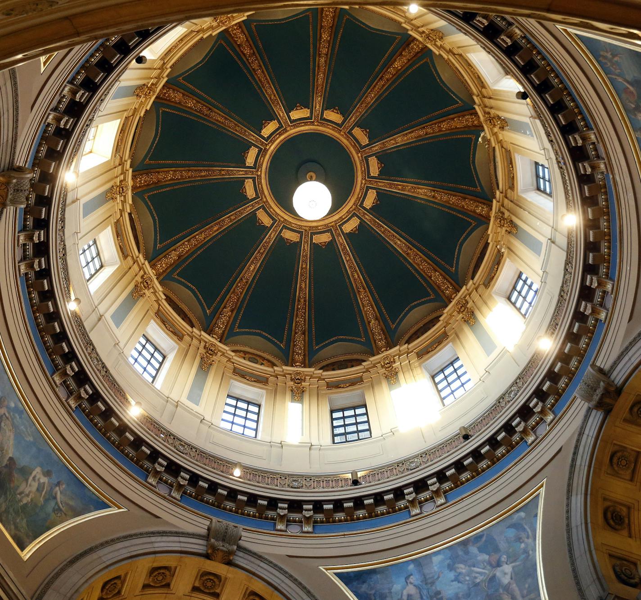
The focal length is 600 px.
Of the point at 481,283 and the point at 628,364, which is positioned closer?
the point at 628,364

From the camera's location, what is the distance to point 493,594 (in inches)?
565

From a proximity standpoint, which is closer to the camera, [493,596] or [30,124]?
[30,124]

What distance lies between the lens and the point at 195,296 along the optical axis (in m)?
26.6

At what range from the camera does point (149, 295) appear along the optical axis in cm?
2338

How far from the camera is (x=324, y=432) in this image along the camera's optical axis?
70.2 feet

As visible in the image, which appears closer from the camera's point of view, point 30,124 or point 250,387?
point 30,124

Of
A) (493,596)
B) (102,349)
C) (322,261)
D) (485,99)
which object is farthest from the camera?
(322,261)

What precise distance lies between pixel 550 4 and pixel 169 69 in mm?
18197

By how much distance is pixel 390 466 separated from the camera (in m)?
18.3

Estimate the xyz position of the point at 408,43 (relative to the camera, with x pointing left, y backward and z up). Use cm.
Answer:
(-370, -2522, 1076)

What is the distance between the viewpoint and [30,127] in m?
12.1

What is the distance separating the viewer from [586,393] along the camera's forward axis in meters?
13.8

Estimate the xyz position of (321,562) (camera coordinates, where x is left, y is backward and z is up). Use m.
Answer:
(-0.02, -15.59, -6.82)

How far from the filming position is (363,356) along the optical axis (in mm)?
25984

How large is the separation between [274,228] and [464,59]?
12892mm

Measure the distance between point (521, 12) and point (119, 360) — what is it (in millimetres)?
15477

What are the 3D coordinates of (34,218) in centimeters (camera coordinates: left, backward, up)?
(674, -1413, 191)

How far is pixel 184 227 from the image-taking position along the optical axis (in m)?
27.7

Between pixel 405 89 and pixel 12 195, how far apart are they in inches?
757

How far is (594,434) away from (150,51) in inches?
699

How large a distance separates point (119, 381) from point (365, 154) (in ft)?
56.1

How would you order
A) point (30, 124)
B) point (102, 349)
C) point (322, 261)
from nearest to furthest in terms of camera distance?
point (30, 124) → point (102, 349) → point (322, 261)
